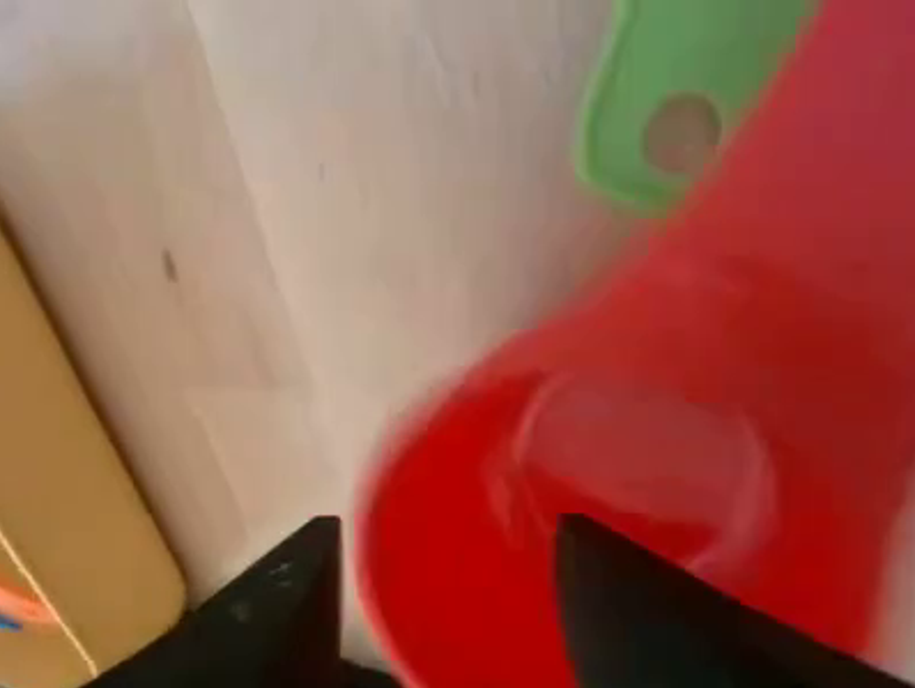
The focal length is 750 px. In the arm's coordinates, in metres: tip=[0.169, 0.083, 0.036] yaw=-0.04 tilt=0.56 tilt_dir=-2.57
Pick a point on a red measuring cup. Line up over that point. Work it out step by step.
Red measuring cup: pixel (716, 410)
Spot straight below the gripper: (533, 433)
Offset right in the picture ≈ 0.027 m
Offset up in the picture ≈ 0.013 m
Picture right, in the arm's axes = (cos(yaw), sin(yaw)) = (cos(-0.04), sin(-0.04)) = (0.999, -0.040)
Picture up, in the arm's axes = (-sin(yaw), cos(yaw)) = (0.040, 0.999)
Move = offset right · picture right + offset up · picture up = 0.027 · (0.999, -0.040) + 0.013 · (0.040, 0.999) = (0.027, 0.012) m
Goal = tip + move = (0.169, 0.083) + (0.027, 0.012) = (0.196, 0.095) m
Length of the move = √(0.027² + 0.012²) = 0.030 m
Lined up before moving (within 0.02 m)? 0.030 ≥ 0.02, so no
